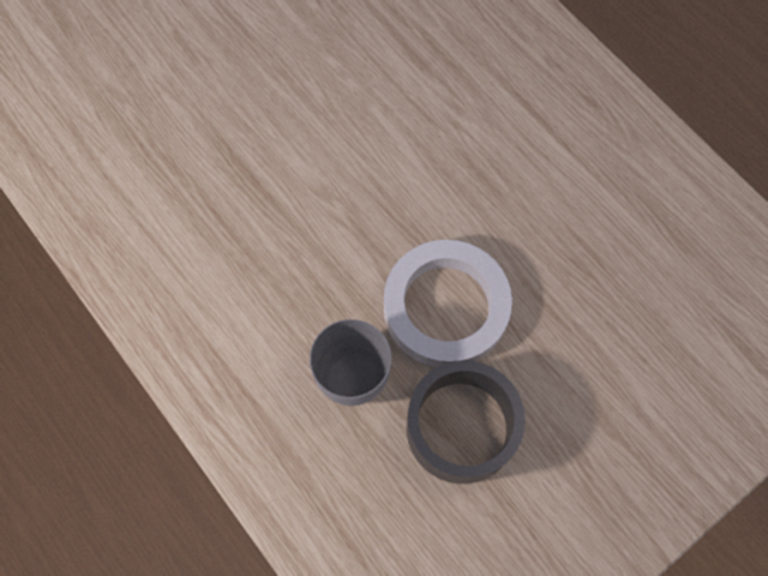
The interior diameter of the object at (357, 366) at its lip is 6.2 cm.
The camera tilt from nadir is 19 degrees.
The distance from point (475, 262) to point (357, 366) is 13.8 cm.
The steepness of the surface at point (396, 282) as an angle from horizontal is 0 degrees.
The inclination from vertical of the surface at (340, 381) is 90 degrees.
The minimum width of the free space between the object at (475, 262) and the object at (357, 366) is 2.0 cm.
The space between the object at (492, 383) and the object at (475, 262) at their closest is 0.6 cm.
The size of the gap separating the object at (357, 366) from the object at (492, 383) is 2.3 cm.
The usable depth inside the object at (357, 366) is 6.9 cm.
